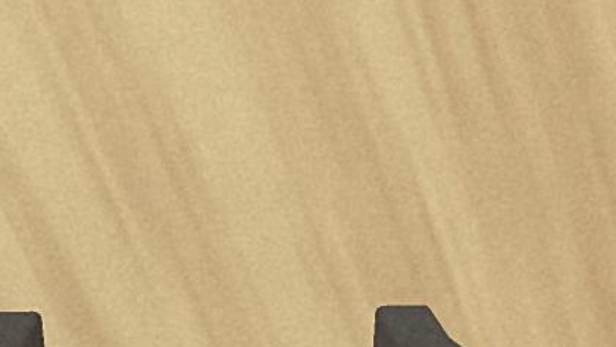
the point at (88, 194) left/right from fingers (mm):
left by 23
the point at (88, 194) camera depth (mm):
138
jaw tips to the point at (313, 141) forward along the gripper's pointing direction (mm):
14
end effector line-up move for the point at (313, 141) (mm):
right by 20, up by 33
